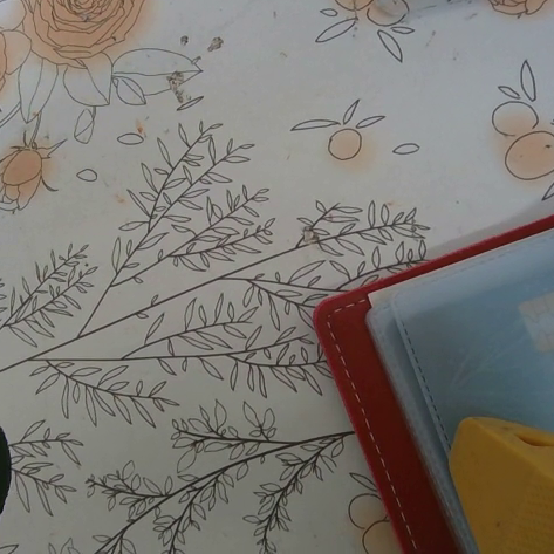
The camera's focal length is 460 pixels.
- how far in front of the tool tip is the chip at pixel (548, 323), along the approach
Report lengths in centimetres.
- 1.3 cm.
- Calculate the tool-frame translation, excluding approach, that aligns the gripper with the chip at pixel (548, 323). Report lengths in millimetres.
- Right 67 mm, up 21 mm.
